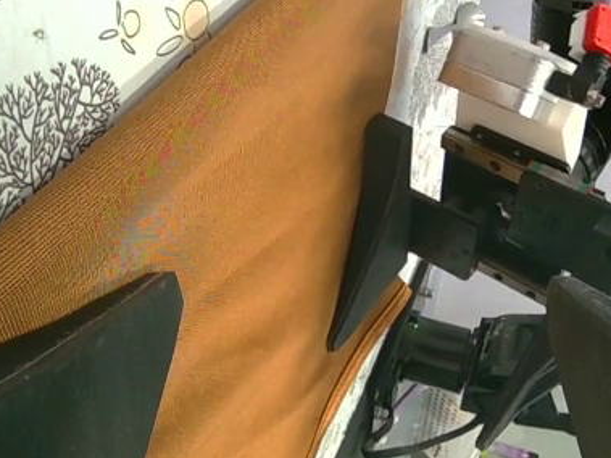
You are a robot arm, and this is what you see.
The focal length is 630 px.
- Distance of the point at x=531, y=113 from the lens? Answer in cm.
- 23.6 cm or so.
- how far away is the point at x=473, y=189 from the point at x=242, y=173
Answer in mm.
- Looks like 169 mm.
